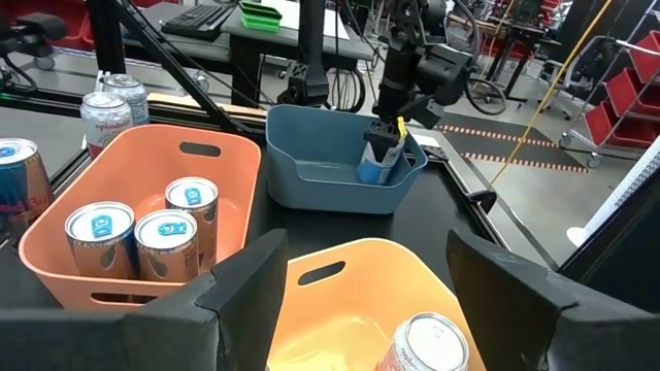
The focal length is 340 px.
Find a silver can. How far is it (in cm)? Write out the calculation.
Location: (429, 348)
Endpoints: (392, 341), (466, 341)
Size in pixels = 466 − 392 = 74 px
Actual size ≈ 6.5 cm
Distance from the camera = focal length × actual size / size in pixels = 340 × 6.5 / 74 = 29.9 cm
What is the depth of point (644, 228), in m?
1.06
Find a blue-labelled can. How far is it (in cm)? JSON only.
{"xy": [26, 192], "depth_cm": 35.5}
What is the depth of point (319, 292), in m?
0.37
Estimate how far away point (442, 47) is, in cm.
47.5
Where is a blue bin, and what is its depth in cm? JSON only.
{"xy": [315, 137], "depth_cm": 68.3}
